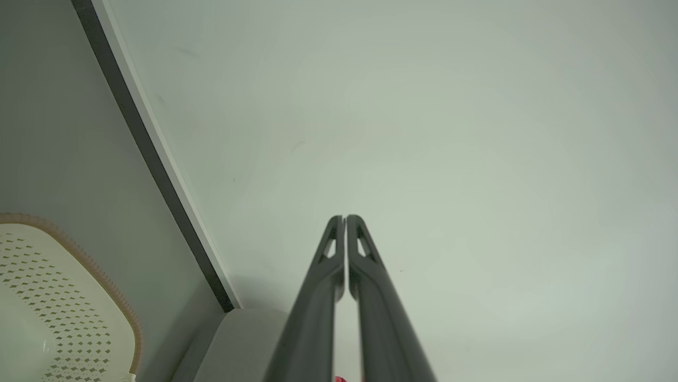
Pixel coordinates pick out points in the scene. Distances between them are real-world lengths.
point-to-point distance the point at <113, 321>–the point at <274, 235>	390 millimetres
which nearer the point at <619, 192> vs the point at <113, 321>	the point at <113, 321>
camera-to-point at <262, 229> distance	709 millimetres
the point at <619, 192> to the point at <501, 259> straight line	313 millimetres
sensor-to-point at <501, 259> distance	717 millimetres
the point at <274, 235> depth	719 millimetres
